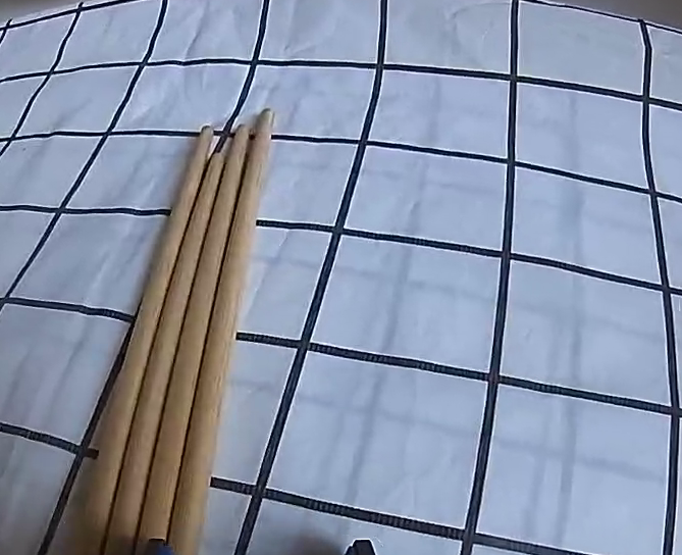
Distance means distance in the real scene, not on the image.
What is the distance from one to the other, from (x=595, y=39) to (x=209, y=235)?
5.79 inches

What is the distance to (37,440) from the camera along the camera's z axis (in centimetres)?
14.0

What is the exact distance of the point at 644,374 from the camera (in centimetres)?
14.3

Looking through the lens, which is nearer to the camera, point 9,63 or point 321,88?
point 321,88

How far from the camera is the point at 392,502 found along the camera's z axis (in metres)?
0.13

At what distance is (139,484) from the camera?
0.13m

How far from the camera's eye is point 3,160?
0.22m

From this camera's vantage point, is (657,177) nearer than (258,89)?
Yes

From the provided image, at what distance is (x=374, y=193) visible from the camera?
0.18m

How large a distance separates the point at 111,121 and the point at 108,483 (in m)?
0.14

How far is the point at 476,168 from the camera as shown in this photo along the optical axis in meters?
0.19

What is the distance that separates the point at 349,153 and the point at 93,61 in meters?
0.13

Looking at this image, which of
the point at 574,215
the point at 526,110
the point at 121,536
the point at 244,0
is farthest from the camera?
the point at 244,0

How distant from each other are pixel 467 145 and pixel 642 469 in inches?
4.42

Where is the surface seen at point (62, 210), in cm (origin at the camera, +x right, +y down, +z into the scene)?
(-9.1, -2.5, 19.4)

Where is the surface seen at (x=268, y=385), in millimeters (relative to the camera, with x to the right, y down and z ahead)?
(-17, 26, 147)

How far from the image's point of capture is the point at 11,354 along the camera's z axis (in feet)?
0.52

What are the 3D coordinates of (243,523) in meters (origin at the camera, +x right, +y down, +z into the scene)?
(-0.021, 0.052, 0.126)

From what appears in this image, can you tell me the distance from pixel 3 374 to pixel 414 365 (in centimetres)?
11.0

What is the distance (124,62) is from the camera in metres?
0.24

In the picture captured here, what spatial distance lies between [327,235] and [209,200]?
0.122 feet

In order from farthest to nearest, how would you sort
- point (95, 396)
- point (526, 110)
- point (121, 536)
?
1. point (526, 110)
2. point (95, 396)
3. point (121, 536)

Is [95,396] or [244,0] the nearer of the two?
[95,396]
